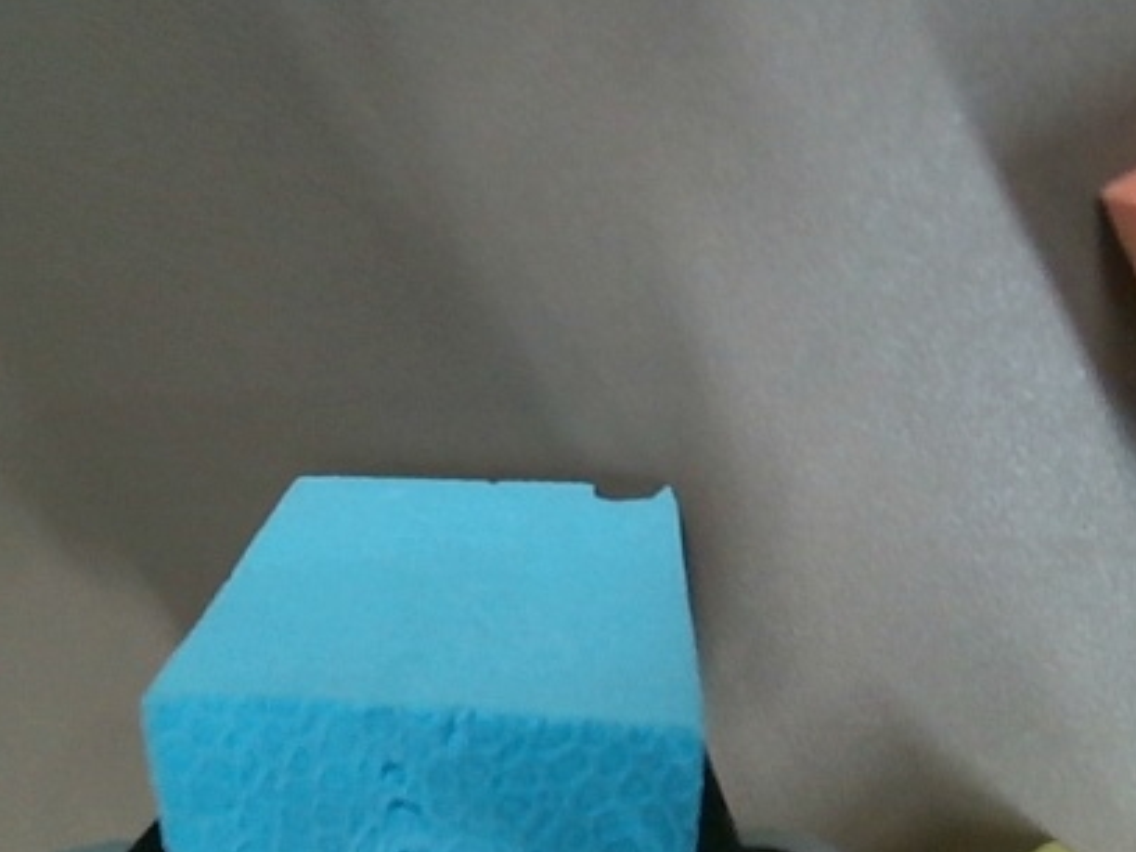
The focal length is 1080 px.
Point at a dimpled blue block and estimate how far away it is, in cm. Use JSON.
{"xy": [424, 719], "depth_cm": 10.7}
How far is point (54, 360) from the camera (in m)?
0.171
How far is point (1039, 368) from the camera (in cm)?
15.2
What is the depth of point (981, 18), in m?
0.141
